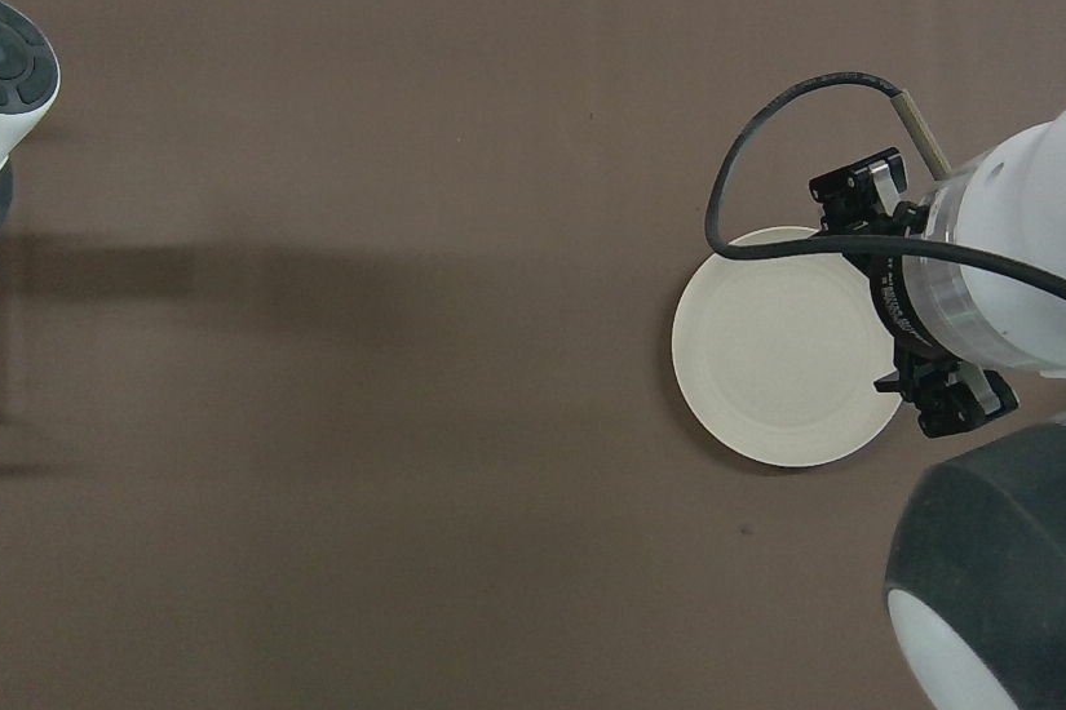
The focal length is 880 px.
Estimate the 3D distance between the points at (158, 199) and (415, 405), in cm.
32.8
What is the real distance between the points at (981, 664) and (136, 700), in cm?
82.6
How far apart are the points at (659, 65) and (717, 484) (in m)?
0.417
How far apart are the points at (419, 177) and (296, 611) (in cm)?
43.0
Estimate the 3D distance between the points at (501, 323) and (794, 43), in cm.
40.5
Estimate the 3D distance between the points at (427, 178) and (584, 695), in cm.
51.3
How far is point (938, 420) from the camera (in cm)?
45.7
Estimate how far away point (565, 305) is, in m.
0.858
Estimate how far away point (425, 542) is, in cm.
83.8
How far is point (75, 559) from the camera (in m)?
0.822
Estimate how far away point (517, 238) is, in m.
0.870
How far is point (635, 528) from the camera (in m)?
0.839
